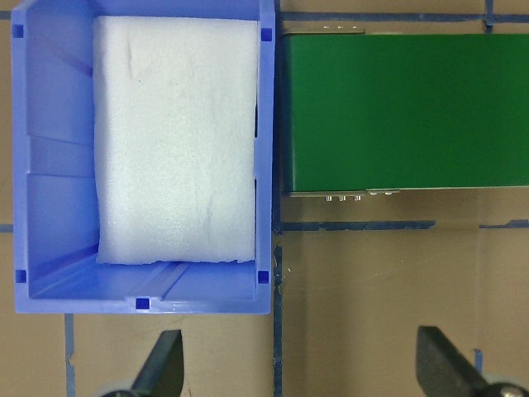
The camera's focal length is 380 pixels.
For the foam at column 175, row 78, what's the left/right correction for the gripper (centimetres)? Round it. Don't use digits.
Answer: Left eleven centimetres.
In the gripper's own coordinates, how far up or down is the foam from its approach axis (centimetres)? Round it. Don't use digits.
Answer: Up sixteen centimetres.
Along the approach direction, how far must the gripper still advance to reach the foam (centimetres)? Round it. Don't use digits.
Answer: Twenty-six centimetres.
